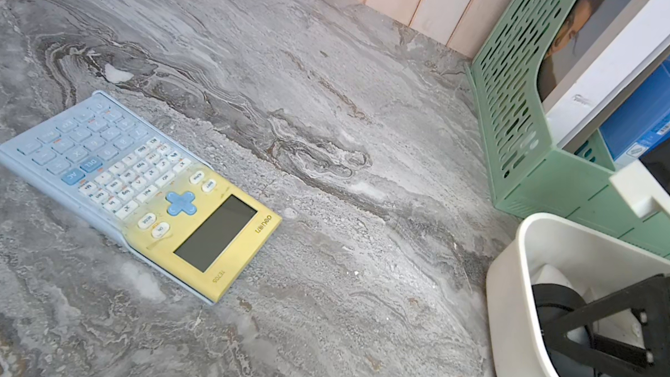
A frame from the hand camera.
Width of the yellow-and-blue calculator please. About 80 millimetres.
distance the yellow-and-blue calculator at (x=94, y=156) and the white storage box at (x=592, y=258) About 413 millimetres.
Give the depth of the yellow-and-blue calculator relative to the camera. About 247 millimetres.
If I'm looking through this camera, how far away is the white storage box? About 357 millimetres.
